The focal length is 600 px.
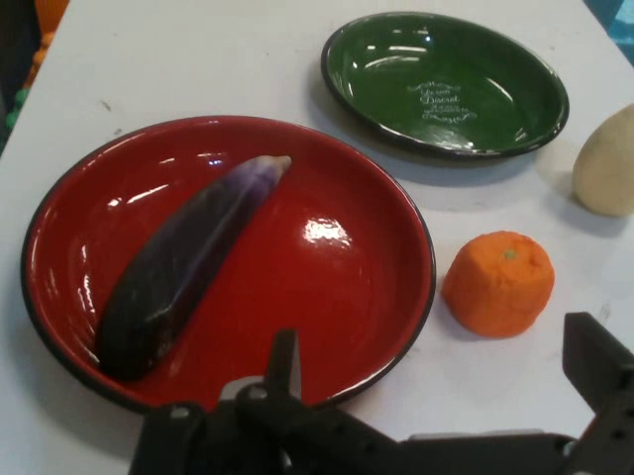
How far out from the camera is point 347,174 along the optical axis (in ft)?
1.454

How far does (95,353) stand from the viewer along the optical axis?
32.3 centimetres

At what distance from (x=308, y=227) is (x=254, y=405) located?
1.013 ft

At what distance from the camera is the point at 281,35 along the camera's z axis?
60.7 cm

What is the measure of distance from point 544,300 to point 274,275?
0.171 metres

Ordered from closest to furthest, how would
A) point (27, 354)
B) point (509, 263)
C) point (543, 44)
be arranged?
1. point (27, 354)
2. point (509, 263)
3. point (543, 44)

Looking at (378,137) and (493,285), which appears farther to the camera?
(378,137)

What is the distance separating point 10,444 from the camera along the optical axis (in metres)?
0.303

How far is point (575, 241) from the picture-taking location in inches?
18.10

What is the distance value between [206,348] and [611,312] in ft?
0.904

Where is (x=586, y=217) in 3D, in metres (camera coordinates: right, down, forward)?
(0.214, -0.016, 0.481)

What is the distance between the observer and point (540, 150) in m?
0.534

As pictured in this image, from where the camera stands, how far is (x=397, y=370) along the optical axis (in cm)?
36.2

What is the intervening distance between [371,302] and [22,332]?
20.9cm

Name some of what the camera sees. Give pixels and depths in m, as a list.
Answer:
- green plate (446, 84): 0.582 m
- purple eggplant (177, 263): 0.345 m
- red plate (357, 267): 0.408 m

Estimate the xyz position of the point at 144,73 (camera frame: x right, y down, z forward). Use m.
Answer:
(-0.153, -0.144, 0.530)

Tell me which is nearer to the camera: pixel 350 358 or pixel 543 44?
pixel 350 358

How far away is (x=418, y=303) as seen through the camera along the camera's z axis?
0.353 metres
